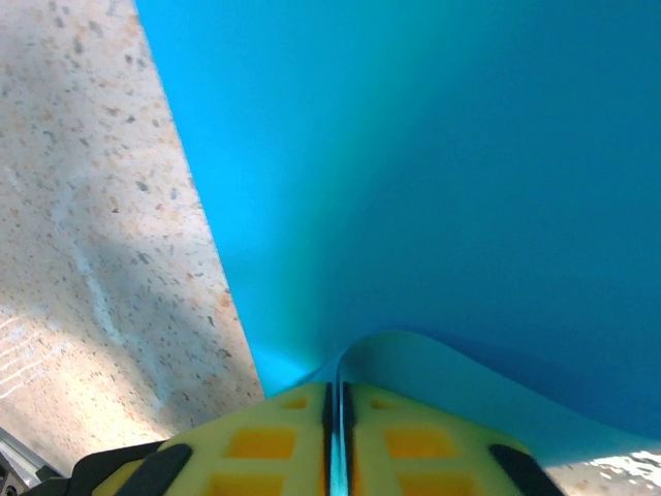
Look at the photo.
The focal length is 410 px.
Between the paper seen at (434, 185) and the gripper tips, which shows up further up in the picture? the paper seen at (434, 185)
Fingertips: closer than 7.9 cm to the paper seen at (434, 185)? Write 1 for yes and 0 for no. 1
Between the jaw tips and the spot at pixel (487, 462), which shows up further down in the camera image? the spot at pixel (487, 462)
